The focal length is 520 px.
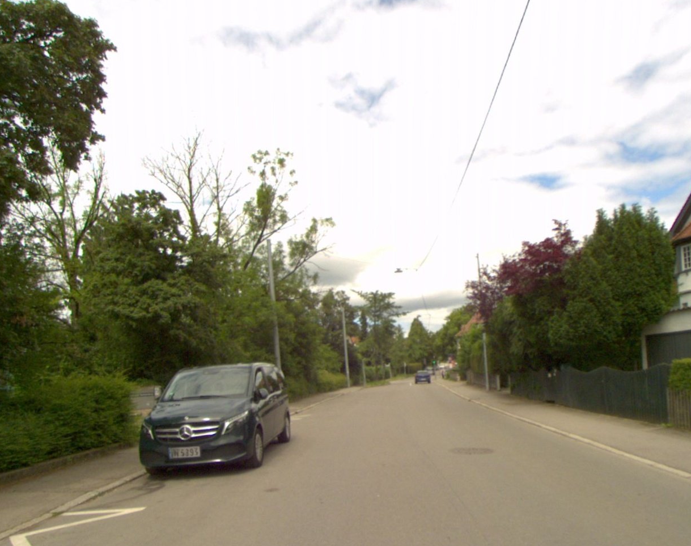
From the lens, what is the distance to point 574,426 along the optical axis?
12.1 m

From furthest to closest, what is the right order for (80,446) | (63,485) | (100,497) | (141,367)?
1. (141,367)
2. (80,446)
3. (63,485)
4. (100,497)

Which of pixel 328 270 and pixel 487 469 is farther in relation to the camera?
pixel 328 270

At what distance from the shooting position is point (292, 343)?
35787 mm

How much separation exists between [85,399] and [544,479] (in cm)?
940

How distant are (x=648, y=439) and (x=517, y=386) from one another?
14.3m

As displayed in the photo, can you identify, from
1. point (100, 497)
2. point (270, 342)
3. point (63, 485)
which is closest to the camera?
point (100, 497)

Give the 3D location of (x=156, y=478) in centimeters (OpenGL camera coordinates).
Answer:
(-314, -340, -820)

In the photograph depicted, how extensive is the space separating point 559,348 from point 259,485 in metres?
12.1

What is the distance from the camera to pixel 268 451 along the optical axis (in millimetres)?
10959

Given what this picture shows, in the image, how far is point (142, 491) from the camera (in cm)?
775

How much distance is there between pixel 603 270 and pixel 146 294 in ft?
52.5

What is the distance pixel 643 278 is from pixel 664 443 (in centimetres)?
789

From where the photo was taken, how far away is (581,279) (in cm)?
1557

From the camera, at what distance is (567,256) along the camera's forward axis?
1704 centimetres

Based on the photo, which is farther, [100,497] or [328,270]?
[328,270]

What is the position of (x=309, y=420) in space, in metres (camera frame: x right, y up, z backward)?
(-1.31, -5.37, -18.26)

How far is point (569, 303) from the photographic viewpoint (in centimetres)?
1717

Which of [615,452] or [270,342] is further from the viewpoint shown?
[270,342]

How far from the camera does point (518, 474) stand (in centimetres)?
725

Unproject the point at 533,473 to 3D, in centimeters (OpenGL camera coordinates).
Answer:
(288, -302, -734)

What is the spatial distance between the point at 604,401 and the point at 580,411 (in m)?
1.95

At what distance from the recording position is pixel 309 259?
1363 inches
